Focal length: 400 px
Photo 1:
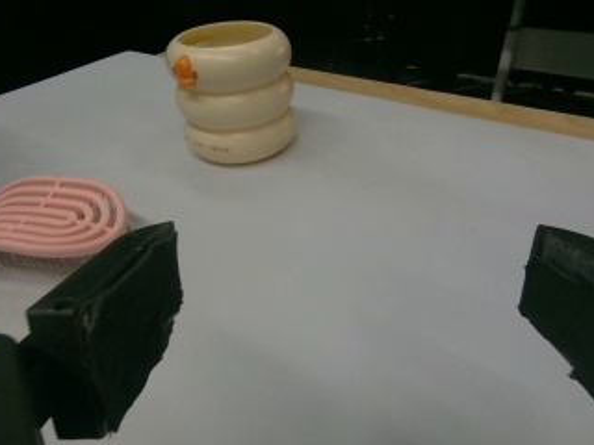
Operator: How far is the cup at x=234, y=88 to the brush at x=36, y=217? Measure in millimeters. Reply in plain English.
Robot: From the cup at x=234, y=88 to the brush at x=36, y=217 it is 162 mm.
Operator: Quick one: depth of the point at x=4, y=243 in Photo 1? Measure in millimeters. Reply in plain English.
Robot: The point at x=4, y=243 in Photo 1 has a depth from the camera of 241 mm.
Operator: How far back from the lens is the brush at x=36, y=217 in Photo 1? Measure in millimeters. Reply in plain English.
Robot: The image puts the brush at x=36, y=217 in Photo 1 at a depth of 260 mm.
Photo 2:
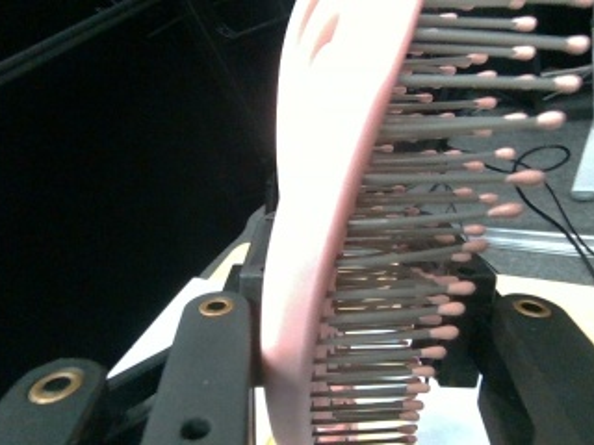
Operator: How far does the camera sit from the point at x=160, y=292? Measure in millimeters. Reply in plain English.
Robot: The estimated depth of the point at x=160, y=292 from the camera is 1269 mm.
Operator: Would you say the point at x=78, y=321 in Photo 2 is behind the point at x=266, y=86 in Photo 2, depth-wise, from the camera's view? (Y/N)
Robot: N
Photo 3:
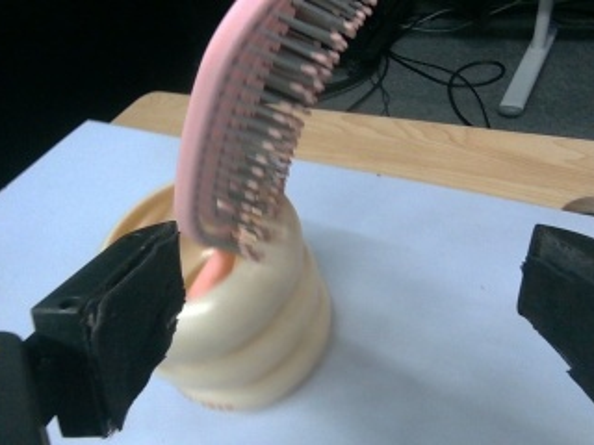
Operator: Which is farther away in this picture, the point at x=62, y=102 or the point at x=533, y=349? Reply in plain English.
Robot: Between the point at x=62, y=102 and the point at x=533, y=349, the greater distance from the camera belongs to the point at x=62, y=102.
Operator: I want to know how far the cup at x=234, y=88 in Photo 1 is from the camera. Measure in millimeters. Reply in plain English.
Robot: Measured from the camera, the cup at x=234, y=88 in Photo 1 is 307 mm away.
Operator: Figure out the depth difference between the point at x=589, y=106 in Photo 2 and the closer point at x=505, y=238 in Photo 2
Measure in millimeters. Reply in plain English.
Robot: With the point at x=505, y=238 in Photo 2 set to zero depth, the point at x=589, y=106 in Photo 2 sits at 272 mm.
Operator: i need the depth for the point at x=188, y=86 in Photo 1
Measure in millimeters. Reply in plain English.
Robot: The depth of the point at x=188, y=86 in Photo 1 is 310 mm.
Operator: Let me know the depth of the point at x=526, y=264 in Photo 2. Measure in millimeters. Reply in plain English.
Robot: The point at x=526, y=264 in Photo 2 appears at a camera distance of 1128 mm.
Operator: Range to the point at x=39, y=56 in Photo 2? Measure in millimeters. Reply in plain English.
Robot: Along the camera's viewing axis, the point at x=39, y=56 in Photo 2 is 970 mm out.
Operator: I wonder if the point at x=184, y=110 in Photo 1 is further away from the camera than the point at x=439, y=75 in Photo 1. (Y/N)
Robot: N
